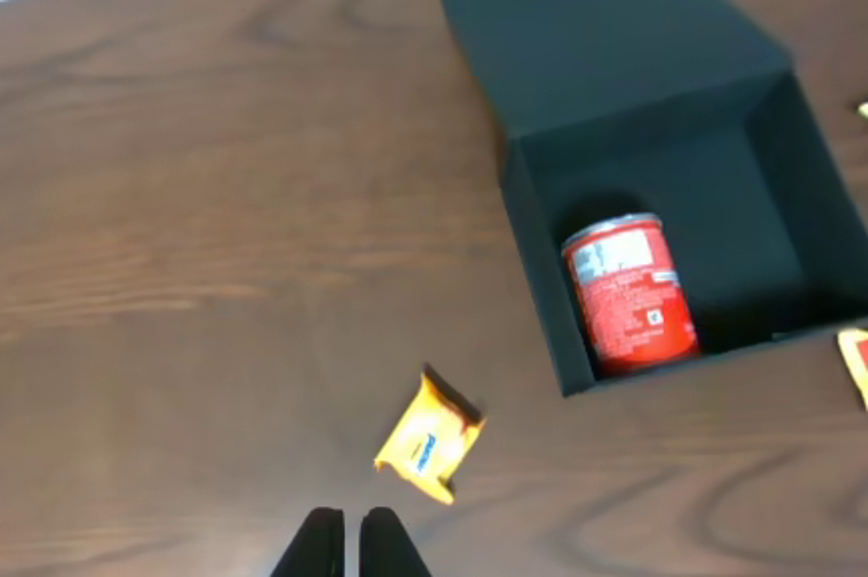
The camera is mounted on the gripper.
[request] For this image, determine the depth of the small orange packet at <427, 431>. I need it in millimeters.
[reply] 471 millimeters.
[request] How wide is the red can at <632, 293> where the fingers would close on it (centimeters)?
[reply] 6.5 centimeters.
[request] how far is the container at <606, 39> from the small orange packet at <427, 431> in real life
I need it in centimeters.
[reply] 32.2 centimeters.
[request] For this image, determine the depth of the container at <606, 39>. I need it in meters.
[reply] 0.485 meters.
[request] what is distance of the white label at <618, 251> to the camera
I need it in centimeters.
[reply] 43.8 centimeters.
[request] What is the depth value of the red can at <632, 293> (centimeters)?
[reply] 43.0 centimeters.
